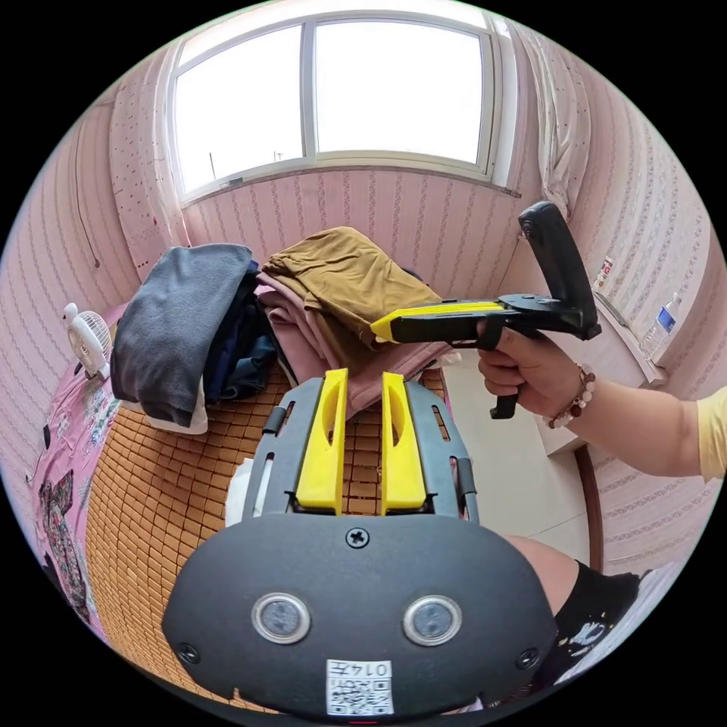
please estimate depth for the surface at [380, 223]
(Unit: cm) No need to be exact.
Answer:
About 94 cm
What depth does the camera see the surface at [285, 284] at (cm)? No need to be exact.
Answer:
About 32 cm
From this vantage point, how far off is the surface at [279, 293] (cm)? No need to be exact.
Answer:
About 32 cm
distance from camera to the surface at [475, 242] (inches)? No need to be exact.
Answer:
About 38 in
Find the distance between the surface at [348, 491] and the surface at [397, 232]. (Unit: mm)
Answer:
About 1148 mm
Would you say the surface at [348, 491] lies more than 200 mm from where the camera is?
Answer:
Yep
